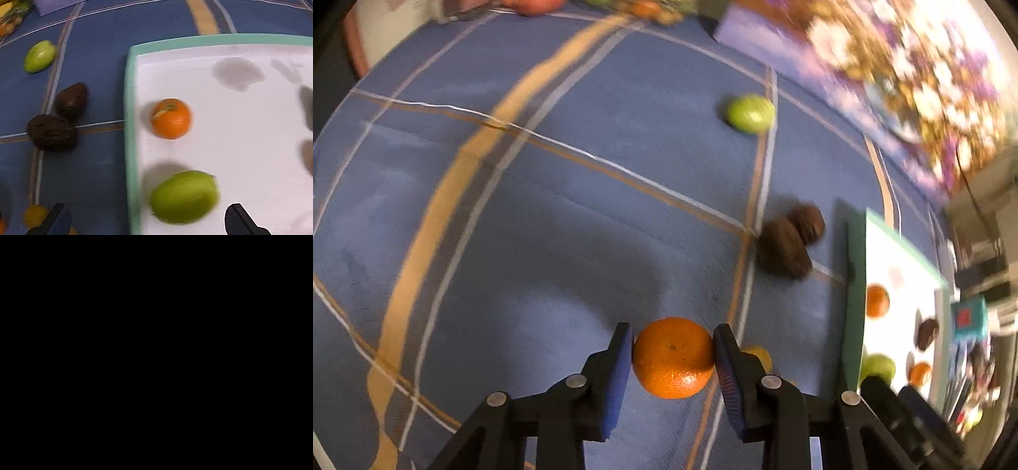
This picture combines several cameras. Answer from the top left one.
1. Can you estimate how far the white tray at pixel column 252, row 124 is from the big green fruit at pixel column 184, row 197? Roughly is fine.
approximately 4 inches
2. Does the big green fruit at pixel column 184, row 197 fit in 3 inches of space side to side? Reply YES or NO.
YES
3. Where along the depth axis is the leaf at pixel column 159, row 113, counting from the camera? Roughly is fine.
approximately 7 inches
